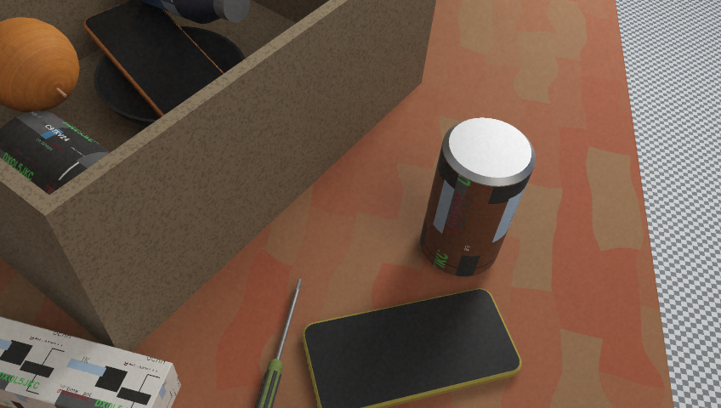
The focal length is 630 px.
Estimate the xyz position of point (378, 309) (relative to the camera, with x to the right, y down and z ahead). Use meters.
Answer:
(0.014, 0.081, 0.482)

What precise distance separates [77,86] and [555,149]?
477 millimetres

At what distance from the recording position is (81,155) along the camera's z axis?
1.538 ft

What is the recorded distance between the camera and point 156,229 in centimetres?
40.5

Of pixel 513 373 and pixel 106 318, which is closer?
pixel 106 318

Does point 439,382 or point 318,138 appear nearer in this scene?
point 439,382

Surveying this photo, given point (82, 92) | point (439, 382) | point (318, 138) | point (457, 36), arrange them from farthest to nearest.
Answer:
1. point (457, 36)
2. point (82, 92)
3. point (318, 138)
4. point (439, 382)

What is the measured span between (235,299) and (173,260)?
69 millimetres

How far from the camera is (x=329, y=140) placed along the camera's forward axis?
0.551 meters

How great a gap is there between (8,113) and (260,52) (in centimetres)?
32.4

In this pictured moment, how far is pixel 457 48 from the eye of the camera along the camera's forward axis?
70.8 centimetres

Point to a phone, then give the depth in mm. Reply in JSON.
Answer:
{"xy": [409, 351], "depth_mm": 462}

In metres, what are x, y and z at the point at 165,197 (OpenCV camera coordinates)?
(-0.123, -0.004, 0.396)

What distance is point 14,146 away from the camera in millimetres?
473

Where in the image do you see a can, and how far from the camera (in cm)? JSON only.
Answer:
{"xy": [474, 195], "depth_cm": 43.2}

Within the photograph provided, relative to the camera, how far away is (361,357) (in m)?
0.456

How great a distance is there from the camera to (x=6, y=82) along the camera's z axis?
469 mm

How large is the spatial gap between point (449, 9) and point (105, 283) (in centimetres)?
53.3

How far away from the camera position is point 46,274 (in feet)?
1.381
